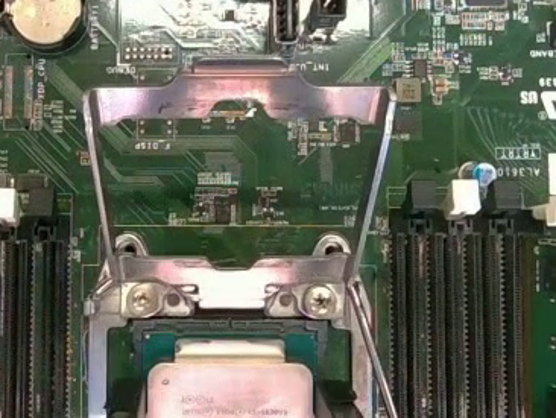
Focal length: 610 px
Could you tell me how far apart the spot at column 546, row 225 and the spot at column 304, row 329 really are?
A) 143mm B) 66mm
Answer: B
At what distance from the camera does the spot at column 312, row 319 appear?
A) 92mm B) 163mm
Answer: B
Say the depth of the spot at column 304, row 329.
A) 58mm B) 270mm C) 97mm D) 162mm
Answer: D
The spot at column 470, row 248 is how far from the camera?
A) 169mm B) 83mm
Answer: A
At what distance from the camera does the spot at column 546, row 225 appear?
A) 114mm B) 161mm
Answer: B
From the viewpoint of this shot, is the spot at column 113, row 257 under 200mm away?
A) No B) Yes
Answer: B
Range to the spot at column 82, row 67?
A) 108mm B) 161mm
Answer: B
